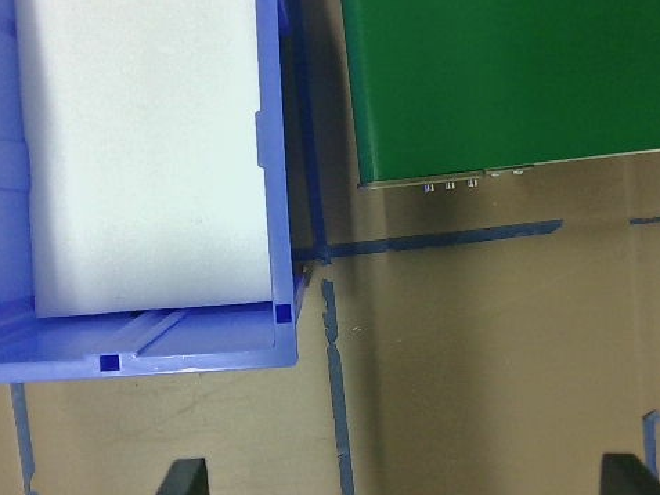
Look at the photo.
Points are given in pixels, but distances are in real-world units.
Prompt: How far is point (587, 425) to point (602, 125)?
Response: Approx. 23.6cm

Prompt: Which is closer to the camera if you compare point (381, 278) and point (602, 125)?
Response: Point (602, 125)

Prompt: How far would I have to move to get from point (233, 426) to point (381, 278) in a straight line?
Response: Approx. 16.2cm

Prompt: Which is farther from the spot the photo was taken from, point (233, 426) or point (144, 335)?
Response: Point (233, 426)

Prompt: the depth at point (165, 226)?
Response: Approx. 45.1cm

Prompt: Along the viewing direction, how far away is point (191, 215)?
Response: Approx. 45.0cm

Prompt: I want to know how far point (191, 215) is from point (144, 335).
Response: Approx. 9.4cm

